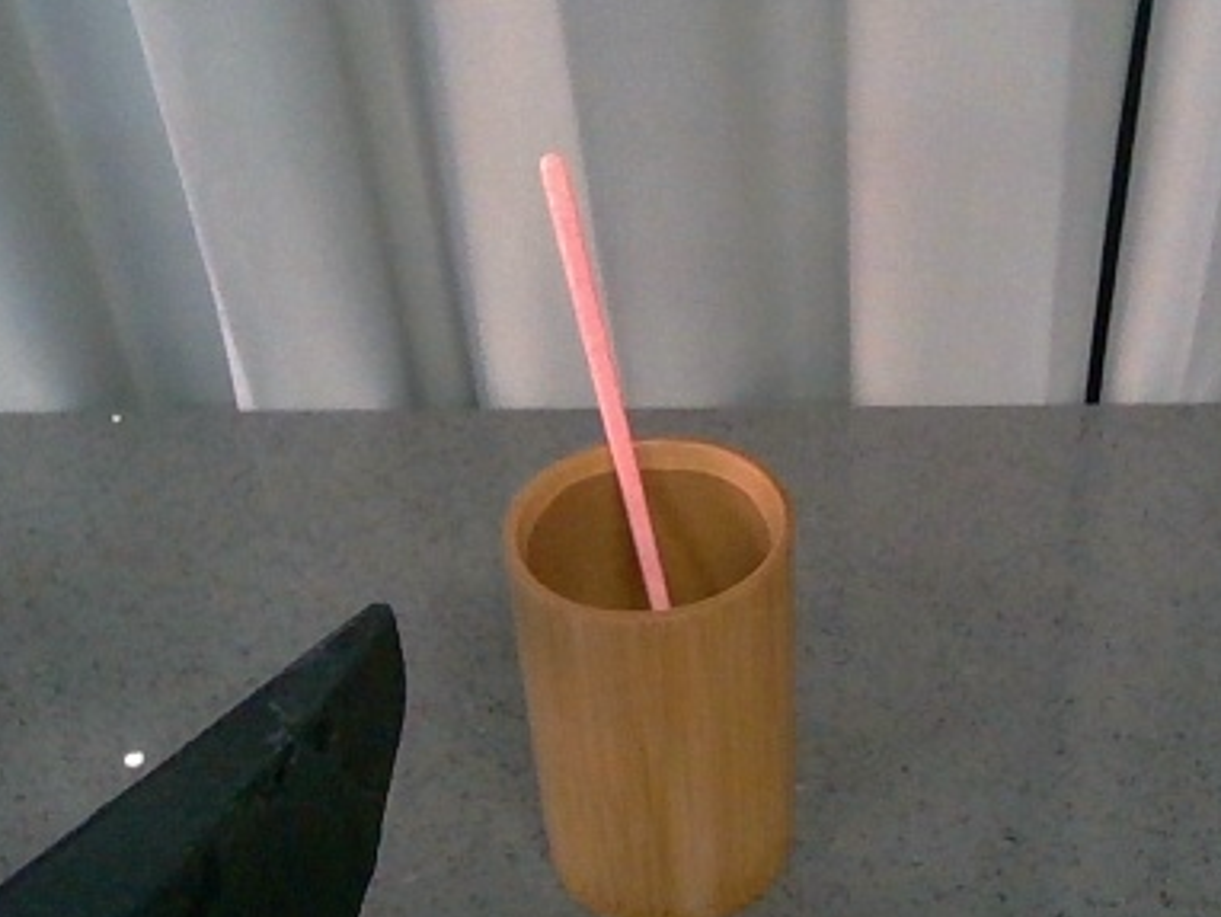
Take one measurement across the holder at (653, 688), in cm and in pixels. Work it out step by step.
Physical size ≈ 7.4 cm
Edges: (524, 688), (789, 685)
Size in the image = √((789 - 524)² + (688 - 685)²) = 265 px
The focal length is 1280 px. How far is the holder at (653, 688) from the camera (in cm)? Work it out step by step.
Distance from the camera = focal length × physical size / size in the image = 1280 × 7.4 / 265 = 35.7 cm
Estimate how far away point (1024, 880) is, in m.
0.403
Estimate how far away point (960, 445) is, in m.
0.617
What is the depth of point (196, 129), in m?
0.563
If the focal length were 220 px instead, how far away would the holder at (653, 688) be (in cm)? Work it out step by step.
Distance from the camera = focal length × physical size / size in the image = 220 × 7.4 / 265 = 6.1 cm
